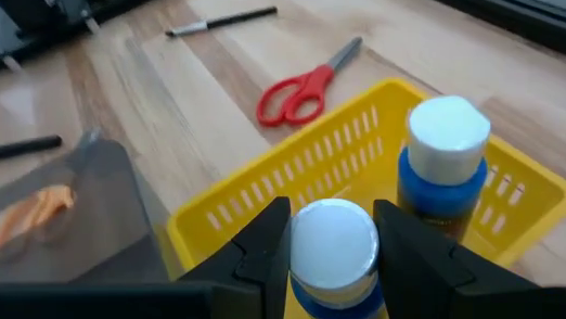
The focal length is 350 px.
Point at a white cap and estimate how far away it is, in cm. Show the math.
Location: (449, 127)
Endpoints: (449, 96), (449, 184)
Size in the image = 184 − 96 = 88 px
Actual size ≈ 3.3 cm
Depth = focal length × actual size ÷ size in the image = 350 × 3.3 ÷ 88 = 13.1 cm
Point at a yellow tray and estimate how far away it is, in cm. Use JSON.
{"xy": [334, 161], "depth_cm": 22.3}
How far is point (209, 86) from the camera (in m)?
0.339
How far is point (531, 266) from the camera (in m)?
0.183
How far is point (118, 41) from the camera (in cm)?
43.8
